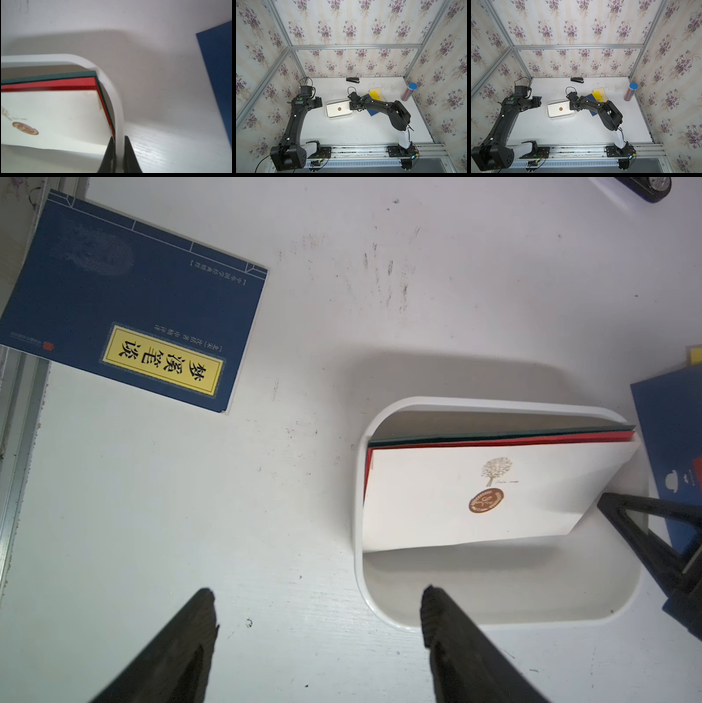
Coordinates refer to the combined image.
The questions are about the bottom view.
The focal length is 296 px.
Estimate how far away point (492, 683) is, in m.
0.061
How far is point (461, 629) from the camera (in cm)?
7.4
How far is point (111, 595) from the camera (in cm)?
24.8
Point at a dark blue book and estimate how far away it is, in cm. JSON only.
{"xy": [130, 308], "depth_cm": 24.9}
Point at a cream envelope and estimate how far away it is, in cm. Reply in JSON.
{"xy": [478, 504], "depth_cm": 24.1}
